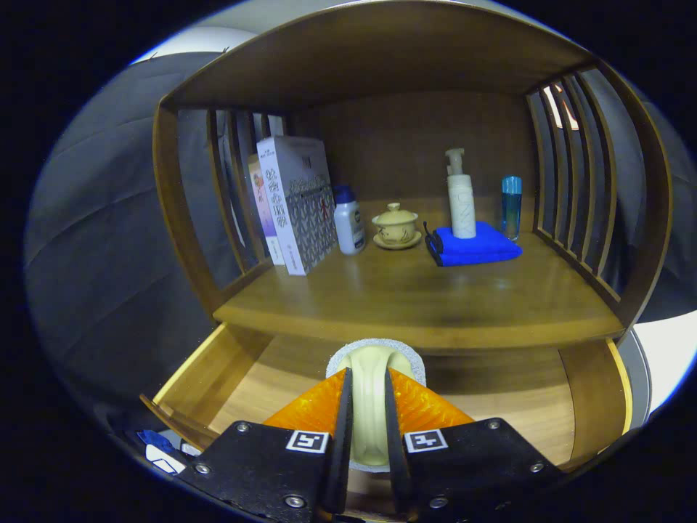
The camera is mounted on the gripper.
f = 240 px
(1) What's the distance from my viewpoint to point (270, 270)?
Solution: ~41.6cm.
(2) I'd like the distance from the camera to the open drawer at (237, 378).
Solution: ~29.5cm.
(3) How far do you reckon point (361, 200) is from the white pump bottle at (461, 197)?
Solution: ~22.0cm.
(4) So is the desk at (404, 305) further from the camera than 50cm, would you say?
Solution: No.
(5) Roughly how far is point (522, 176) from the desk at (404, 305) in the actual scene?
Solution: ~40.2cm.
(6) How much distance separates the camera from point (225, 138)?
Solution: ~30.6cm.
